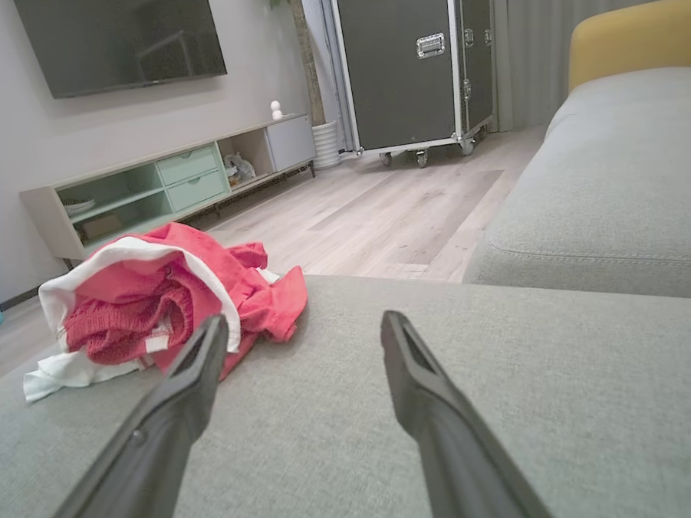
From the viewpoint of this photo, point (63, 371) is 0.299 metres away.
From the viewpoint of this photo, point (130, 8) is 2.062 metres away.
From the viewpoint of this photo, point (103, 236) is 1.884 metres away.
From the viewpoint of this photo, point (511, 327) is 0.295 metres away.
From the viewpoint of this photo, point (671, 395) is 0.210 metres away.
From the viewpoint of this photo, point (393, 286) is 0.414 metres away.
